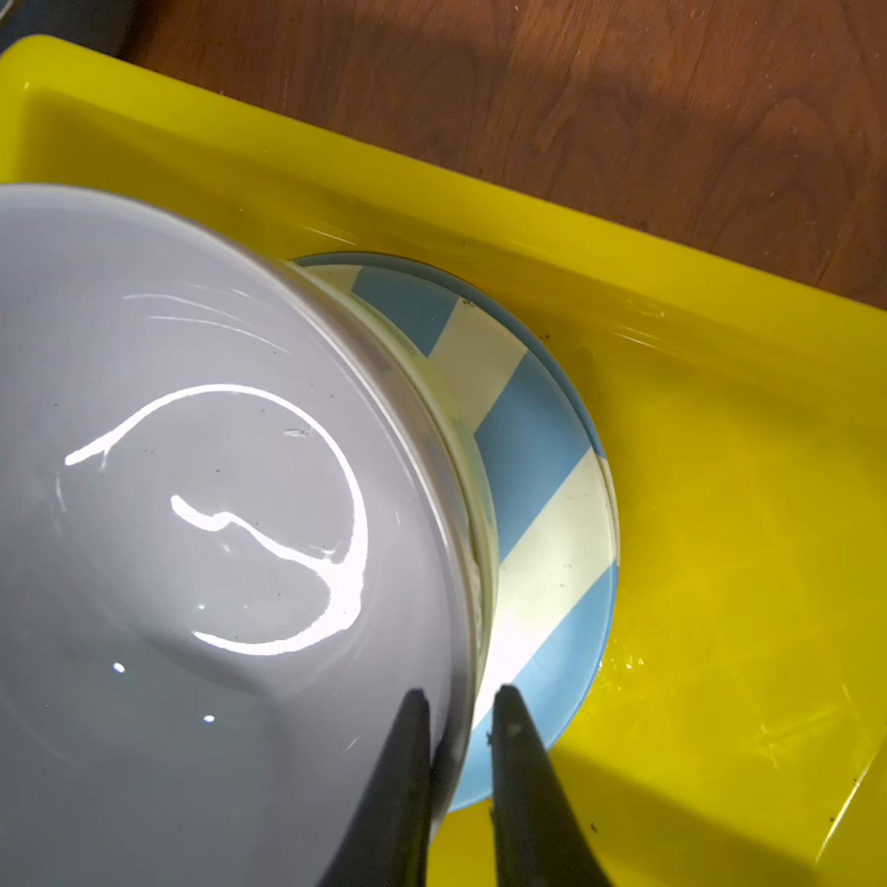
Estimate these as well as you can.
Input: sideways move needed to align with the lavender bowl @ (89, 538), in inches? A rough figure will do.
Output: 4 inches left
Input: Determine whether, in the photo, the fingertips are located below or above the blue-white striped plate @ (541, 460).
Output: below
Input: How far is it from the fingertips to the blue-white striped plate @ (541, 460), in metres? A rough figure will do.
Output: 0.09 metres
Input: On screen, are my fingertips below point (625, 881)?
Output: no
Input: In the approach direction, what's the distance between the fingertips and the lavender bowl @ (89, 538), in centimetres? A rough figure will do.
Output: 4 centimetres
